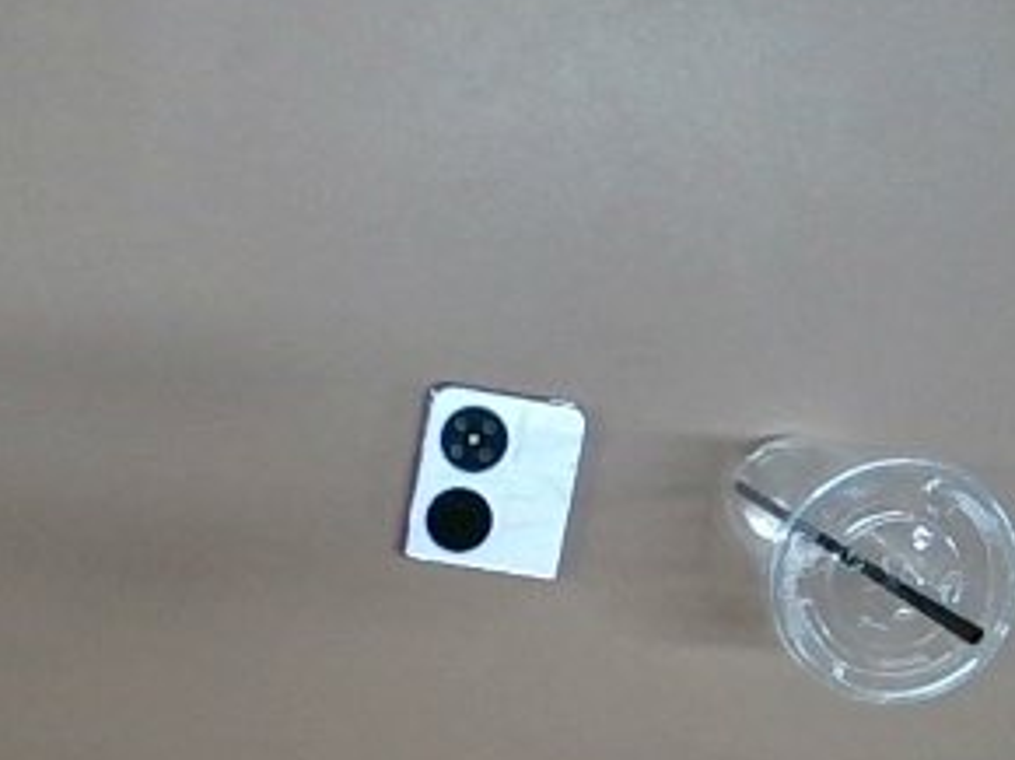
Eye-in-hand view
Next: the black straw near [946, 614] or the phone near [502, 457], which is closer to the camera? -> The black straw.
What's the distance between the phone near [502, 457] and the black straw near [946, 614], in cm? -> Approx. 21.1 centimetres.
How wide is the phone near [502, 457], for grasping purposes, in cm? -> Approx. 7.3 centimetres.
